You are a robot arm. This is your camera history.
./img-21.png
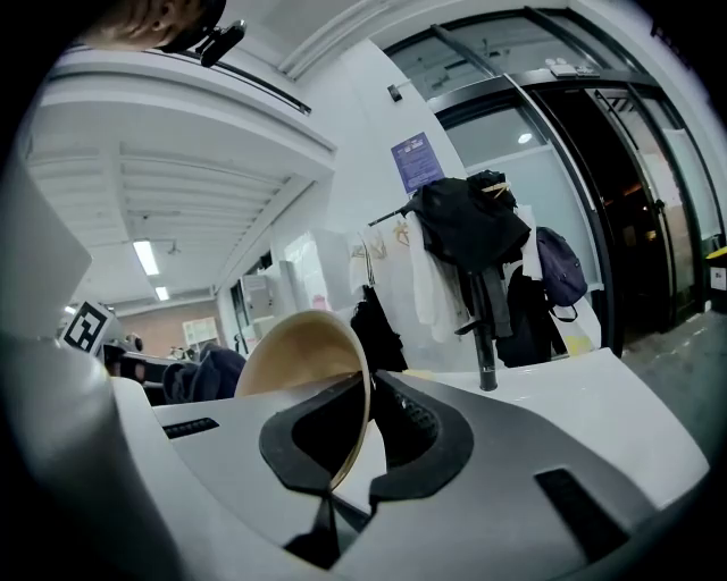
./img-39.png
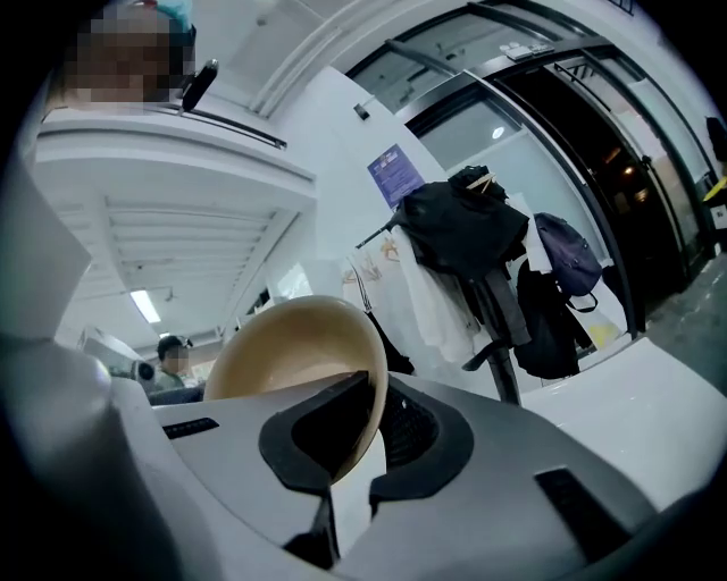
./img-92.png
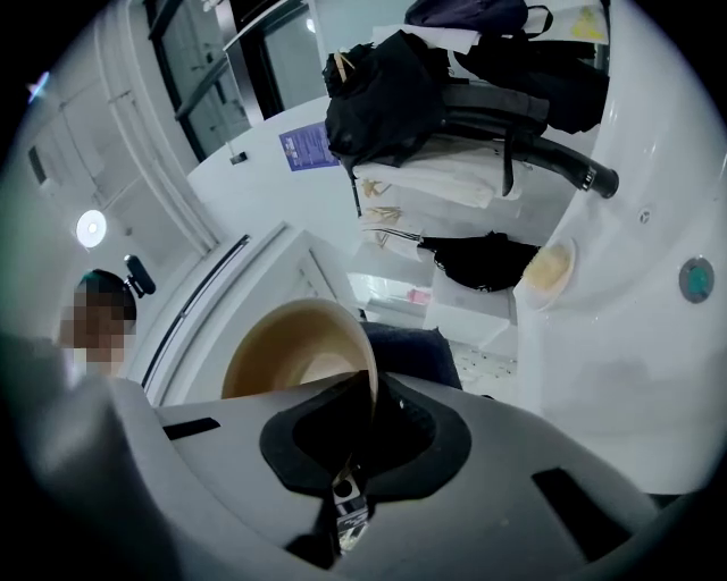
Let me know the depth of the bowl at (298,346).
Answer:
~137 mm
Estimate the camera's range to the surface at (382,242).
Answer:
~950 mm
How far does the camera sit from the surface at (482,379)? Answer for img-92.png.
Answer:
~1944 mm
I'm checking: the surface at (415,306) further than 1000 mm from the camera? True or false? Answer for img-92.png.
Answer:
True
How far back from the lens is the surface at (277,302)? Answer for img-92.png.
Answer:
~1944 mm
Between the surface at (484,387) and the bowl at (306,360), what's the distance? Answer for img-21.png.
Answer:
~426 mm
